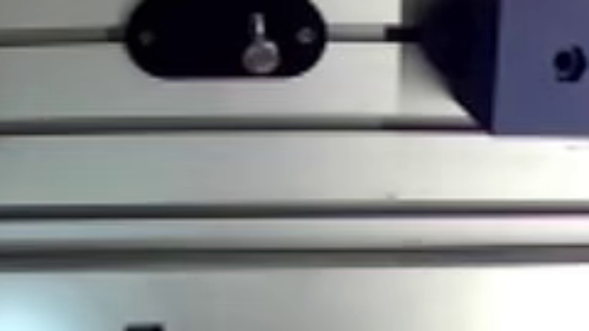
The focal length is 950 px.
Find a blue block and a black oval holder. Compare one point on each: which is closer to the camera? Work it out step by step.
Blue block: at (523, 20), depth ≈ 42.1 cm
Black oval holder: at (185, 33), depth ≈ 47.8 cm
Comparison: 42.1 < 47.8
Closer: blue block
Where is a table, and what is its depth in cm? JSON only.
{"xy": [423, 170], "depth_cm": 52.1}
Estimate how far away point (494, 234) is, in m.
0.54
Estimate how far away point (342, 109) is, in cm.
50.7
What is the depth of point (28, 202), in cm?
52.1
